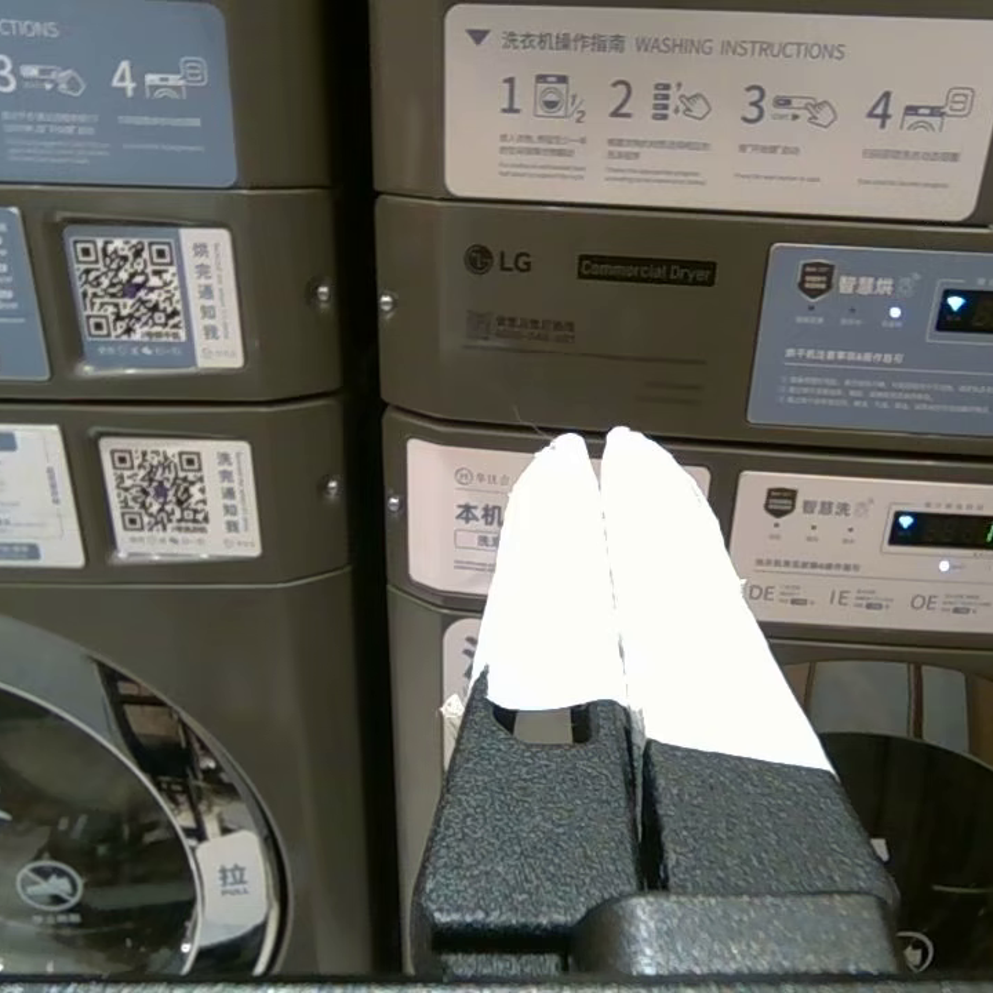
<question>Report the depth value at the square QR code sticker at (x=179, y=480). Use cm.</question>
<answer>From the viewpoint of this photo, the square QR code sticker at (x=179, y=480) is 59.8 centimetres away.</answer>
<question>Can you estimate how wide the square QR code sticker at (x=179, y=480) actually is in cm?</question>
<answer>The true width of the square QR code sticker at (x=179, y=480) is 9.7 centimetres.</answer>
